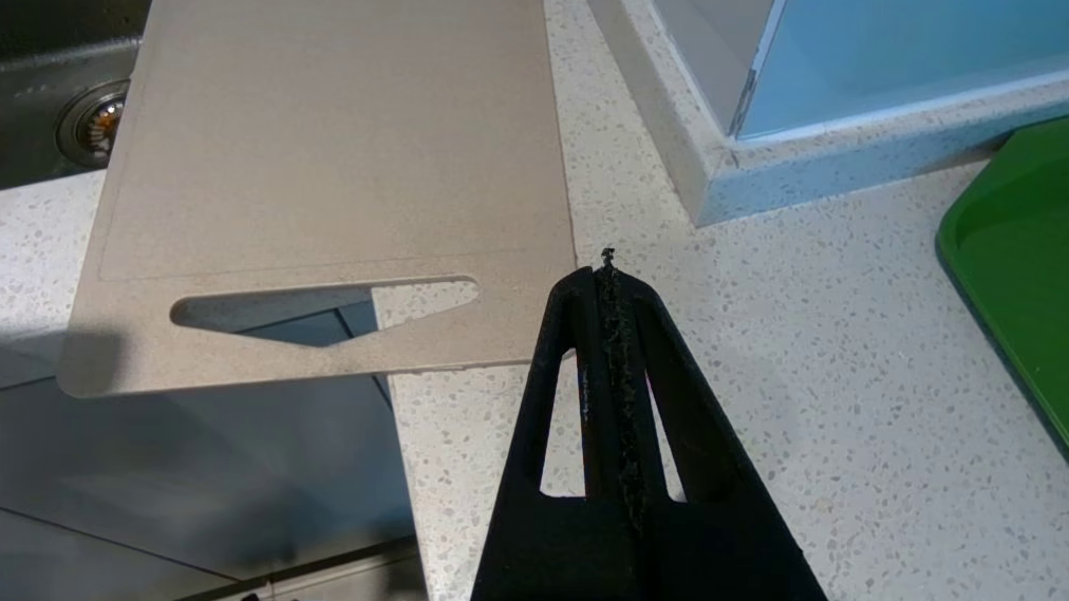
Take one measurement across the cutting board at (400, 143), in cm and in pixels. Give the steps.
Real span ≈ 24.5 cm
Opposite edges: (110, 166), (557, 131)
Span in the image = √((557 - 110)² + (166 - 131)²) = 448 px
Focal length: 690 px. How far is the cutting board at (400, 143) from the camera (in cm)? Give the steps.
Distance from the camera = focal length · real span / span in the image = 690 · 24.5 / 448 = 37.7 cm
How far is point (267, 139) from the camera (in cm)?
37.7
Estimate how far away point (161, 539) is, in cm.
67.5
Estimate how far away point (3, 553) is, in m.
0.591
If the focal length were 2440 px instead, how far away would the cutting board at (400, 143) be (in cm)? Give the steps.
Distance from the camera = focal length · real span / span in the image = 2440 · 24.5 / 448 = 133.4 cm
